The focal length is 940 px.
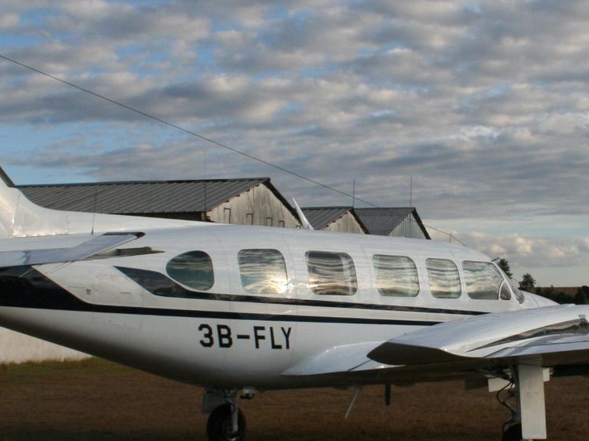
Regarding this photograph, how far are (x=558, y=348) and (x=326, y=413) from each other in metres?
8.51

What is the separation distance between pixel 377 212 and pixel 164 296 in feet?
145

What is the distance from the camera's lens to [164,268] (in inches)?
446

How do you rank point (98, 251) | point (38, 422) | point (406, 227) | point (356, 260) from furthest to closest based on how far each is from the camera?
1. point (406, 227)
2. point (38, 422)
3. point (356, 260)
4. point (98, 251)

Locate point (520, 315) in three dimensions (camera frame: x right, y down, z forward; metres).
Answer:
(2.90, 1.22, 11.76)

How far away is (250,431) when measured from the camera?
15804mm

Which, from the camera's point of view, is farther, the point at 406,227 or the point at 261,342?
the point at 406,227

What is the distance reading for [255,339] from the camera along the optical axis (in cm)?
1172

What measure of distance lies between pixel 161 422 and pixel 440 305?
640 cm

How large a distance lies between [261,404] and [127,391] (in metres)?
4.86

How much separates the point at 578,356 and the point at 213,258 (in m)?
4.55

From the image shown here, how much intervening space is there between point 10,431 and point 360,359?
7.34 metres

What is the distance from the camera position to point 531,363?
1102 cm

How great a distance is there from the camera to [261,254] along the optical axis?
11987mm

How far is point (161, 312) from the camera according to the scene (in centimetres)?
1119

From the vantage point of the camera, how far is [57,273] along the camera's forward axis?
35.0 feet

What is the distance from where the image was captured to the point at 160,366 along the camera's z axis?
37.7 feet

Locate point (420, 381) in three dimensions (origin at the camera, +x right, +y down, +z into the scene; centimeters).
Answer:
(168, 215, 1233)

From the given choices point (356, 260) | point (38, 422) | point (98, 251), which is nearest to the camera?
point (98, 251)

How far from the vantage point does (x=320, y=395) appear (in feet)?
72.0

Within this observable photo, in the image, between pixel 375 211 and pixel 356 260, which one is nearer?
pixel 356 260

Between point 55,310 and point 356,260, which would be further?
point 356,260

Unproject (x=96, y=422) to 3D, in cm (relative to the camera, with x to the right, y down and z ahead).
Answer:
(-355, 369, 1756)
